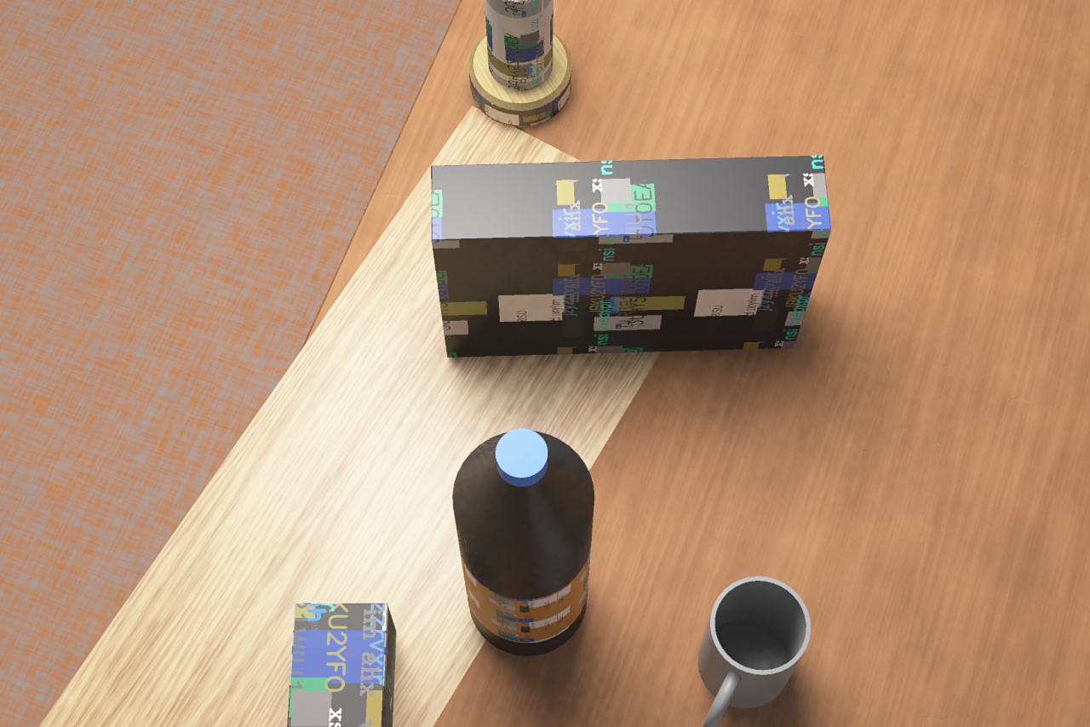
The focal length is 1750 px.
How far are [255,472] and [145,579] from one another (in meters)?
0.11

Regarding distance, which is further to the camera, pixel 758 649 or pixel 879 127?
pixel 879 127

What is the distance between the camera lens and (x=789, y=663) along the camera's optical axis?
1165 millimetres

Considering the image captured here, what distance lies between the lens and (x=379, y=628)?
3.949ft

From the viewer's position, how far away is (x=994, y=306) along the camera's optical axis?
1.39m

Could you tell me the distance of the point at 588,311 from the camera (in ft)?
4.25

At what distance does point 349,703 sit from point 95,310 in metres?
1.30

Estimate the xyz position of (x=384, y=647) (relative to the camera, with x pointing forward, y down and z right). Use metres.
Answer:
(1.199, 0.195, -0.110)

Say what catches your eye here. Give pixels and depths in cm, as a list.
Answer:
- box [627, 254]: 121.1 cm

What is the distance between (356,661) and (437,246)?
289 millimetres

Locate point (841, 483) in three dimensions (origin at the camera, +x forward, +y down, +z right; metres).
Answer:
(1.328, 0.091, 0.225)

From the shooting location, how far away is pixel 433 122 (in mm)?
1453

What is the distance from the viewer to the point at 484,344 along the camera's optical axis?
1.35 m

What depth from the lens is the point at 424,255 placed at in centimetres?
140.4

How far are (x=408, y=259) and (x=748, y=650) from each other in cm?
41.1

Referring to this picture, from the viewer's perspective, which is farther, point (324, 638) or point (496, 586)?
point (324, 638)

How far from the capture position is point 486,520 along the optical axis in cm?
104.9

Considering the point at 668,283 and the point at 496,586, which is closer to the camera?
the point at 496,586
